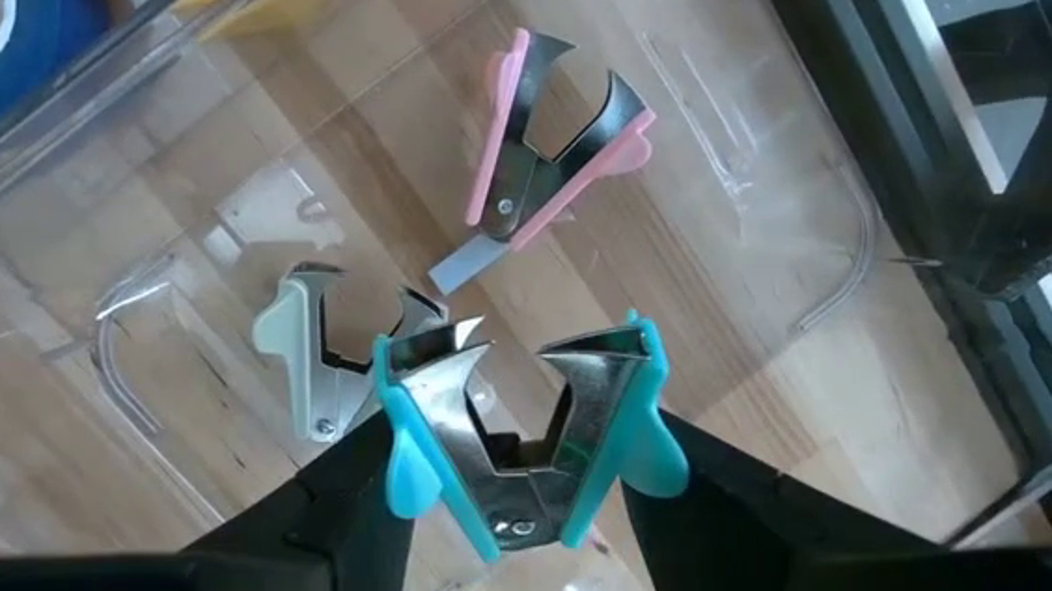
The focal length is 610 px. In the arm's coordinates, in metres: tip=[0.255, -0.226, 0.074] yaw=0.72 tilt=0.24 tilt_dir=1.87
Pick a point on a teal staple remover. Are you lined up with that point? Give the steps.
Teal staple remover: pixel (521, 487)
Going straight down, the gripper lands at: (524, 418)
Error right in the image ≈ -0.004 m
Error up in the image ≈ -0.006 m
Image right, in the arm's axes = (cos(yaw), sin(yaw)) = (cos(0.72), sin(0.72)) = (0.752, 0.659)
Image up, in the arm's axes = (-sin(yaw), cos(yaw)) = (-0.659, 0.752)
Move = error right × image right + error up × image up = -0.004 × (0.752, 0.659) + (-0.006) × (-0.659, 0.752) = (0.001, -0.007) m
Goal = tip + move = (0.255, -0.226) + (0.001, -0.007) = (0.256, -0.233) m
Distance to move = √(0.001² + (-0.007)²) = 0.007 m
Lined up (within 0.02 m)? 0.007 < 0.02, so yes
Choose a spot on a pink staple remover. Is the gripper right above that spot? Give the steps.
Pink staple remover: pixel (528, 185)
Going straight down, the gripper lands at: (524, 418)
Error right in the image ≈ 0.013 m
Error up in the image ≈ 0.047 m
Image right, in the arm's axes = (cos(yaw), sin(yaw)) = (cos(0.72), sin(0.72)) = (0.752, 0.659)
Image up, in the arm's axes = (-sin(yaw), cos(yaw)) = (-0.659, 0.752)
Move = error right × image right + error up × image up = 0.013 × (0.752, 0.659) + 0.047 × (-0.659, 0.752) = (-0.021, 0.044) m
Goal = tip + move = (0.255, -0.226) + (-0.021, 0.044) = (0.234, -0.182) m
Distance to move = √((-0.021)² + 0.044²) = 0.049 m
Lined up (within 0.02 m)? 0.049 ≥ 0.02, so no
